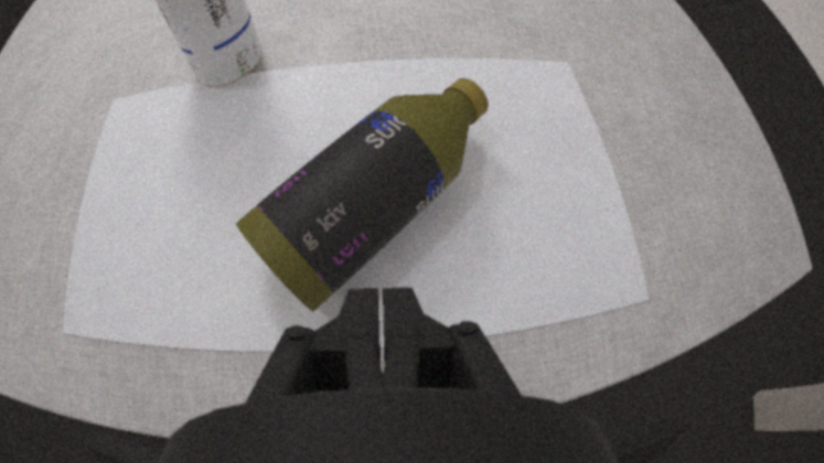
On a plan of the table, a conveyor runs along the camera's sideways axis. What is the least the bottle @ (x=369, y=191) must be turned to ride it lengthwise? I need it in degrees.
around 46 degrees
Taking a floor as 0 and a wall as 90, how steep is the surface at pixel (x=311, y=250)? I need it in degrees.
around 31 degrees
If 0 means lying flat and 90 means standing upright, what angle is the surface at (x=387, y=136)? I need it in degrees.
around 3 degrees
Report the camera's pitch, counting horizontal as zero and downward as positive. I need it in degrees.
around 70 degrees
